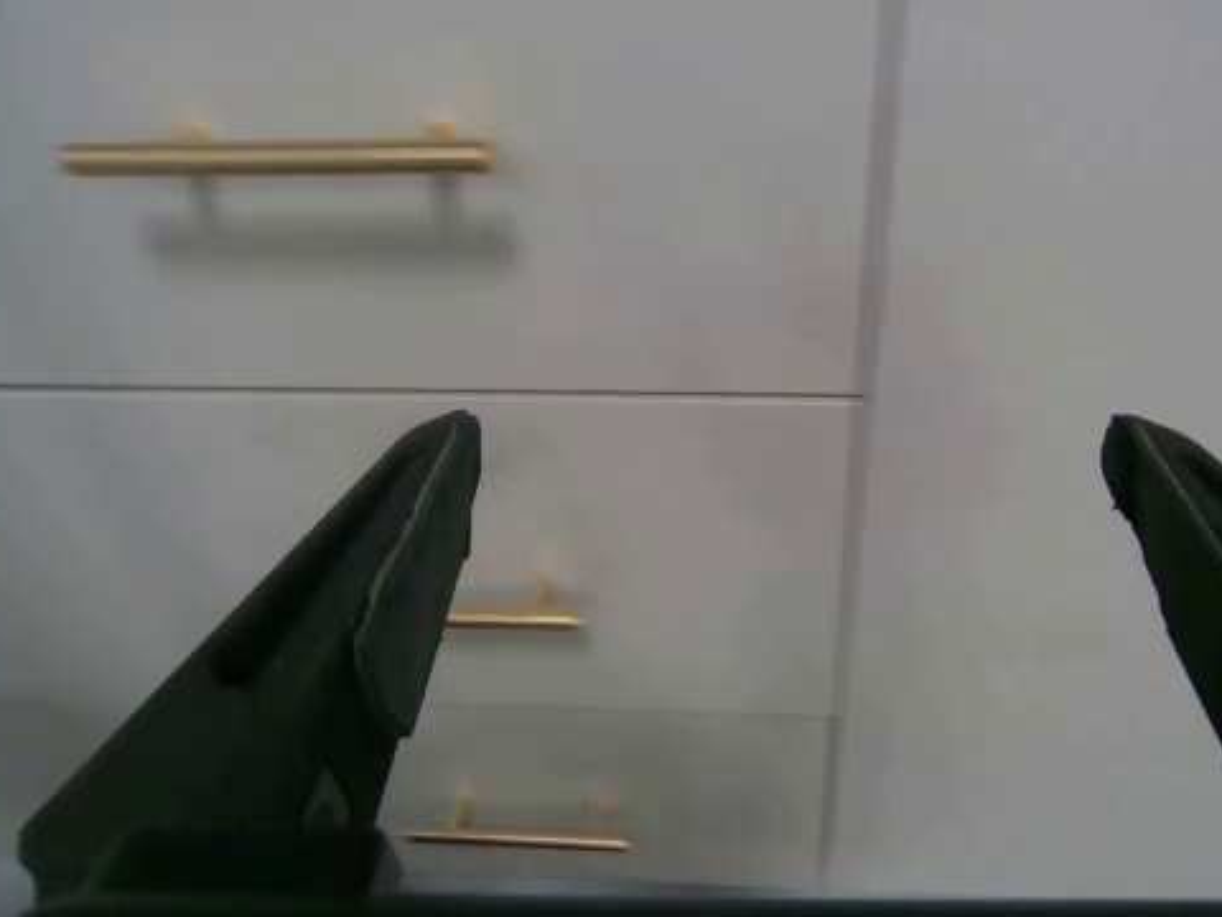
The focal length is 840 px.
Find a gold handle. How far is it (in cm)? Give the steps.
Pixel: (439, 154)
Edges: (59, 155), (492, 147)
Span in the image = sqrt((492 - 59)^2 + (155 - 147)^2) = 433 px
Physical span: about 13.9 cm
Depth = focal length * physical span / span in the image = 840 * 13.9 / 433 = 27.0 cm
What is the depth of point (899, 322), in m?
0.320
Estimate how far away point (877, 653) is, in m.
0.447
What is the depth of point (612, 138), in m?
0.281
